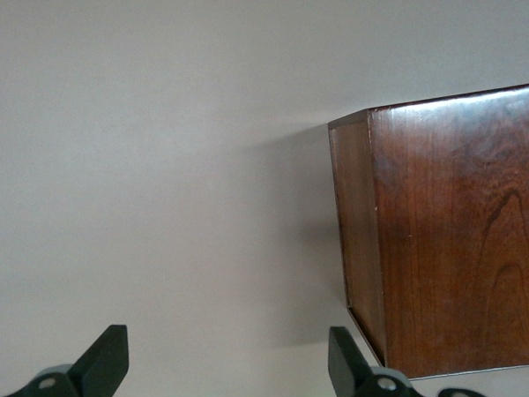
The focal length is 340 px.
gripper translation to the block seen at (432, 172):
21.8 centimetres right, 9.1 centimetres up and 23.2 centimetres forward
